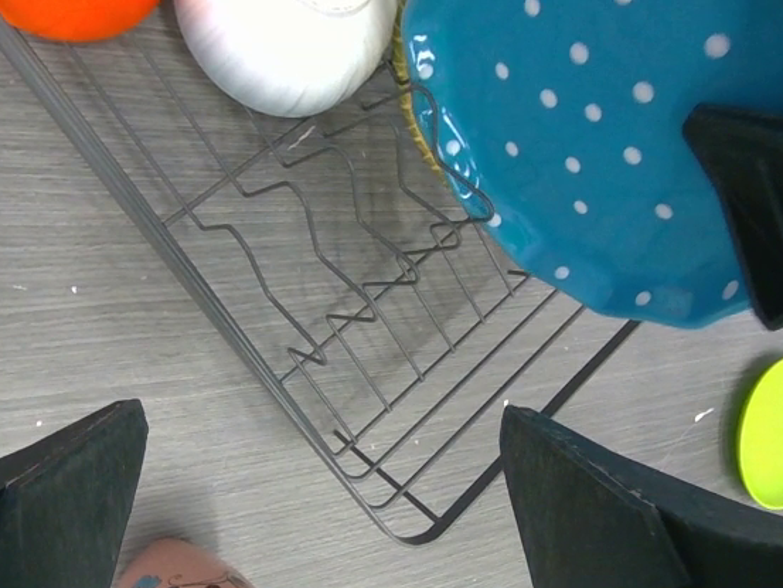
Q: Suppose a robot must pull the orange bowl seen at (99, 24), not push it, so it lines up with the image centre. Which side of the orange bowl seen at (99, 24) should the gripper hold, right or left?
A: right
Q: Scanning this image right to left, as in Arabic, would you reach the blue white-dotted plate seen at (567, 81) after or before the centre?
A: before
